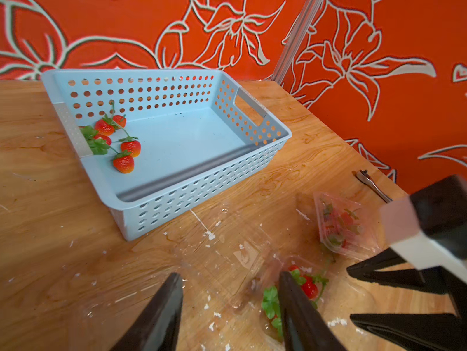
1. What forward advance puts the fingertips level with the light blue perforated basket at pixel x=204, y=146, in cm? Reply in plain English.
Projected onto the approach axis, the distance from the fingertips to the light blue perforated basket at pixel x=204, y=146 comes to 28 centimetres.
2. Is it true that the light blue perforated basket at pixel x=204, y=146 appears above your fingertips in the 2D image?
Yes.
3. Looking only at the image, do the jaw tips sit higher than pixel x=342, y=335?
Yes.
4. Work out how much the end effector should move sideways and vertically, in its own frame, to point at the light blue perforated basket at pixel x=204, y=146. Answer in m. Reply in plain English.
Aligning the claw with the light blue perforated basket at pixel x=204, y=146 in gripper coordinates takes 0.05 metres to the left and 0.04 metres down.
